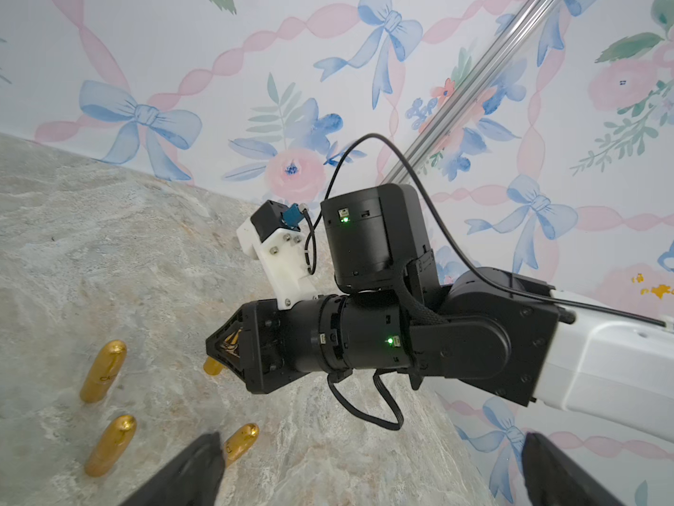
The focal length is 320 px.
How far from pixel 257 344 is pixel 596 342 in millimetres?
218

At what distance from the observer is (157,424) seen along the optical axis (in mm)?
319

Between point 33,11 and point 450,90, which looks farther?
point 450,90

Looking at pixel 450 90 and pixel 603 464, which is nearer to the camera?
pixel 603 464

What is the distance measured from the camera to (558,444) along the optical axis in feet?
1.622

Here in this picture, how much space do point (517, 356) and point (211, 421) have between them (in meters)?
0.311

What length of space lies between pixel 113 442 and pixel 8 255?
0.738 feet

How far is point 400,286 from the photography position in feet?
0.688

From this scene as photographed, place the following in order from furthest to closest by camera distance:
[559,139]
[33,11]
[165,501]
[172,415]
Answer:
[559,139] > [33,11] > [172,415] > [165,501]

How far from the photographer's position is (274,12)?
18.52 inches

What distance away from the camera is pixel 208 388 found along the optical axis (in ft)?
1.210

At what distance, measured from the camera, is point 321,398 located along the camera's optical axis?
1.468 feet

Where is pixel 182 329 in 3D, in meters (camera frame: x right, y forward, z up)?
(-0.180, 0.399, -0.086)

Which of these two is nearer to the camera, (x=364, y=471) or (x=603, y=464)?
(x=364, y=471)

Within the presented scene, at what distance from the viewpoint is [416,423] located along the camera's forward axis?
20.65 inches

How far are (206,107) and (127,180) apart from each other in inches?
6.02

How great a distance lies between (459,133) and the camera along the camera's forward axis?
69.7 centimetres

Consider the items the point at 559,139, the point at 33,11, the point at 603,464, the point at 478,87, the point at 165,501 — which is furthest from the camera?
the point at 478,87

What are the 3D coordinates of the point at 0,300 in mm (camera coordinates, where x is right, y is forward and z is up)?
(-296, 319, -41)

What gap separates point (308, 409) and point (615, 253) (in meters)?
0.533

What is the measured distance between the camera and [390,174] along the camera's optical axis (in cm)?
78.6

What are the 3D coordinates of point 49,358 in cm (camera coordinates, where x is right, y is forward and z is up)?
(-25.1, 30.9, -8.8)

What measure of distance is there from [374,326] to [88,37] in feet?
1.542
